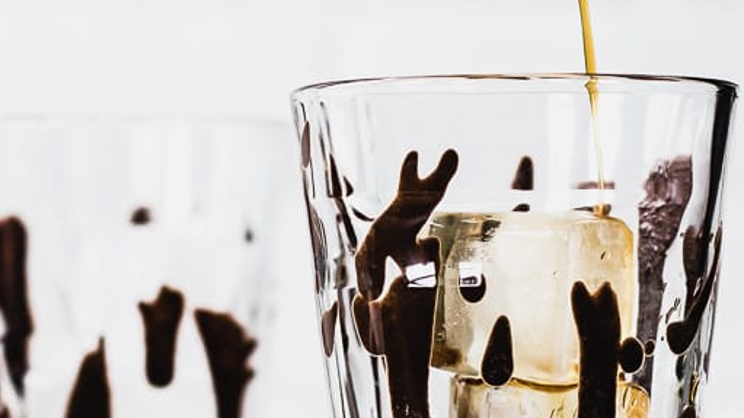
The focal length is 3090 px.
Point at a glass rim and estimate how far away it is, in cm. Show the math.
Pixel: (516, 82)
Edge pixels: (296, 89), (733, 82)
Apparent size = sqrt((733 - 296)**2 + (89 - 82)**2) = 437 px
True size ~ 7.9 cm
Depth = focal length * true size / apparent size = 3090 * 7.9 / 437 = 55.9 cm
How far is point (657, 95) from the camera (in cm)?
56.4
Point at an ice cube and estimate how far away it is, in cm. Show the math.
Pixel: (523, 289)
Edge pixels: (434, 332), (632, 236)
Apparent size = sqrt((632 - 434)**2 + (332 - 236)**2) = 220 px
True size ~ 4.0 cm
Depth = focal length * true size / apparent size = 3090 * 4.0 / 220 = 56.2 cm
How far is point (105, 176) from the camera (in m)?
0.68
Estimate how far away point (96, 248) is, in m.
0.67
